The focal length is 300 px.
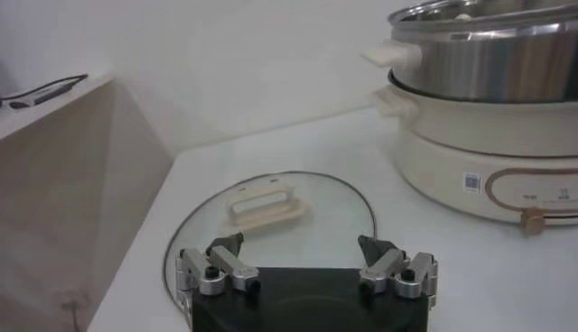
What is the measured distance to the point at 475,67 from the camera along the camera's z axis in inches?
10.48

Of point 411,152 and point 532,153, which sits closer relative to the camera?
point 532,153

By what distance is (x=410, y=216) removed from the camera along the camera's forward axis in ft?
1.23

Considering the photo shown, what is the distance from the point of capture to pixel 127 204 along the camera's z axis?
2.531 feet

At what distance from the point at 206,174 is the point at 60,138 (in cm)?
38.0

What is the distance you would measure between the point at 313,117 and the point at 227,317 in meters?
0.61

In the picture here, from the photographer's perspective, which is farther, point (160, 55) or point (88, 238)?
point (88, 238)

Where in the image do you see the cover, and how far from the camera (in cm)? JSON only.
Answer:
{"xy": [272, 216], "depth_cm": 37.5}

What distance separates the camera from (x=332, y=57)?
0.64 m

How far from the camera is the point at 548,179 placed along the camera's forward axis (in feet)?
0.94

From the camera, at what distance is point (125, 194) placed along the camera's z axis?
2.478 feet

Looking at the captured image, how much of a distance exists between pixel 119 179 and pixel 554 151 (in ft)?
2.67

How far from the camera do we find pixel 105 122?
2.173 feet

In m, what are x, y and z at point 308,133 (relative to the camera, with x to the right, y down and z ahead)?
(0.038, -0.072, 0.637)

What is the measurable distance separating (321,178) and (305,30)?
32.2 cm

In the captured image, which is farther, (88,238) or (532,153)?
(88,238)

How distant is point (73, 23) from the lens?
566 millimetres

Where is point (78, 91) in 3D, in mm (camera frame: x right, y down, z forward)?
(-363, -129, 502)
